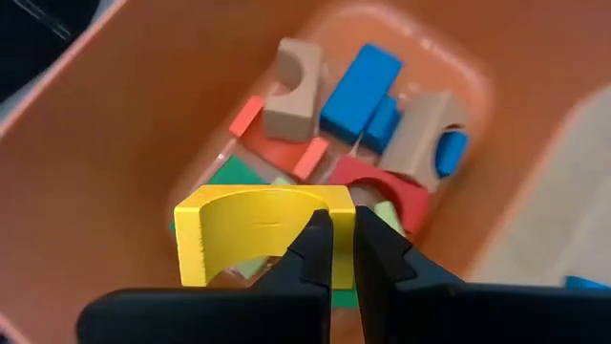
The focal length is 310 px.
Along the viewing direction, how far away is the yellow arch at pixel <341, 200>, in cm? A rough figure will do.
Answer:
11 centimetres
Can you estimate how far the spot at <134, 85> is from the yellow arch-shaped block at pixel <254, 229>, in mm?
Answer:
102 millimetres
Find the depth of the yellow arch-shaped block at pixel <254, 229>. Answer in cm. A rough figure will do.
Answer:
12 centimetres
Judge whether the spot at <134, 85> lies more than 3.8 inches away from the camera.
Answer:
yes
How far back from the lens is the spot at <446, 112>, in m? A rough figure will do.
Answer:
0.20 metres
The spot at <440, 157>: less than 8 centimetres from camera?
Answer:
no
